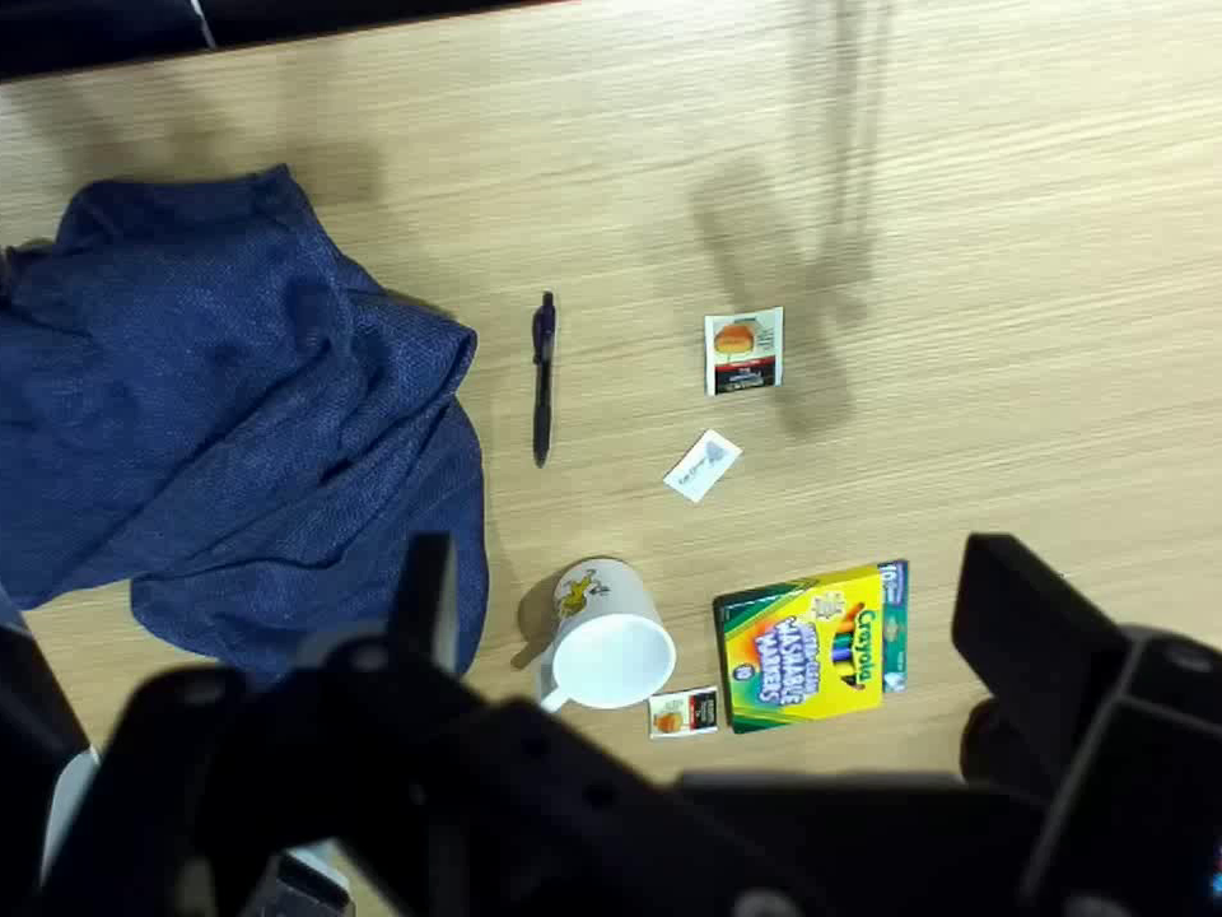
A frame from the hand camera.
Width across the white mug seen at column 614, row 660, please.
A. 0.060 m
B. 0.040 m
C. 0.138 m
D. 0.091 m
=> D
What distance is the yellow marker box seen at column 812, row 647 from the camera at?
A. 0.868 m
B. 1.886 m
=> A
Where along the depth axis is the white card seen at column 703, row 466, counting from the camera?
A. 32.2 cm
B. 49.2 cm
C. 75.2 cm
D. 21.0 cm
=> C
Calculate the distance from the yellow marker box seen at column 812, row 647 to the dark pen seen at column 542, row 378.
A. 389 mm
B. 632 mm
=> A
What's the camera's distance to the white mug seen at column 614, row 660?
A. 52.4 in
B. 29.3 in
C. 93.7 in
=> B
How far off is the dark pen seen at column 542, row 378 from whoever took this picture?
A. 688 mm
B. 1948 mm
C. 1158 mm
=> A
